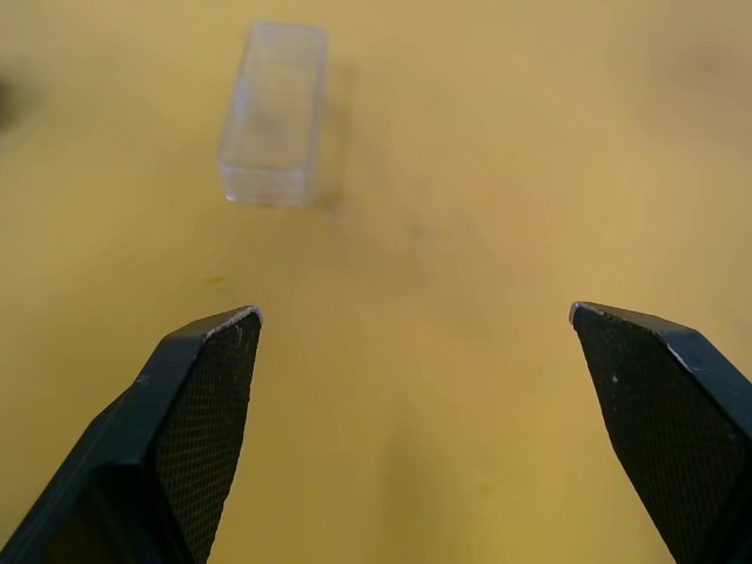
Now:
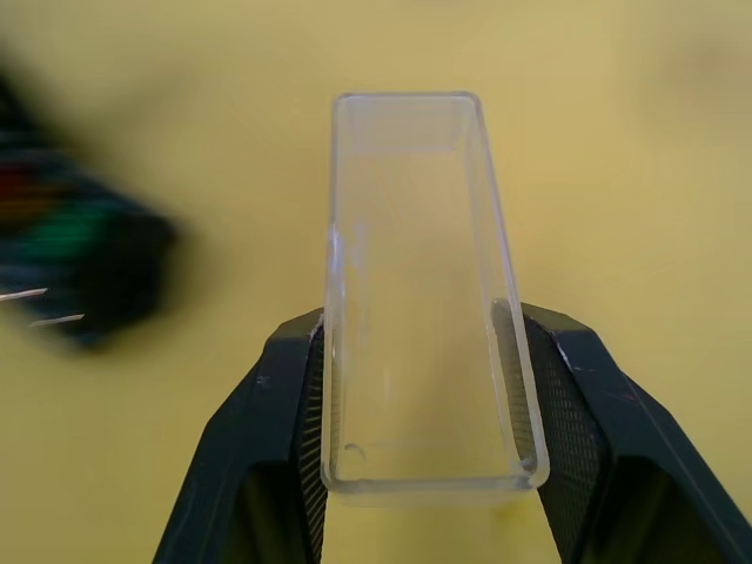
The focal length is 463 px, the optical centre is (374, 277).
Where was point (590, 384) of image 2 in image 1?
on the gripper
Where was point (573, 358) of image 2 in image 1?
on the gripper
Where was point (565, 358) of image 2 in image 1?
on the gripper
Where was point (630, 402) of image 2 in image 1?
on the gripper
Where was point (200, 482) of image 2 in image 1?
on the gripper
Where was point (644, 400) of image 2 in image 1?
on the gripper
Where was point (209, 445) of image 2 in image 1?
on the gripper
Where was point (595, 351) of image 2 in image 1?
on the gripper
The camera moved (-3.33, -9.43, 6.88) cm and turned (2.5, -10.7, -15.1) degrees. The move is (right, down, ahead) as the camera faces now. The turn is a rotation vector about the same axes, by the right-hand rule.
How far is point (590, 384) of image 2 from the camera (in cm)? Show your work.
Match in image 1: it moves with the camera, so can't triangulate
Depth ~ 6.5 cm
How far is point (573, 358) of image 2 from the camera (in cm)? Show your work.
Match in image 1: it moves with the camera, so can't triangulate
Depth ~ 6.9 cm
